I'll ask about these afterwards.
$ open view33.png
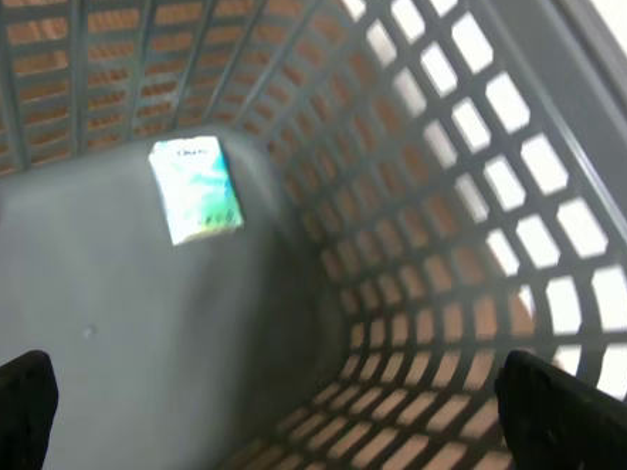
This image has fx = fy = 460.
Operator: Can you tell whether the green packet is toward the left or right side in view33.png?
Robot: Left.
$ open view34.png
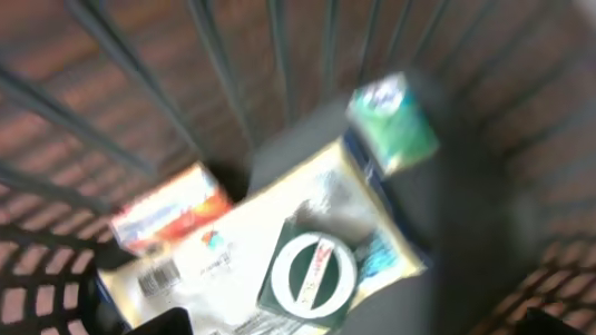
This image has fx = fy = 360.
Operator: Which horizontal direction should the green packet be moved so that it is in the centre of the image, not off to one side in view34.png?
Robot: Left.
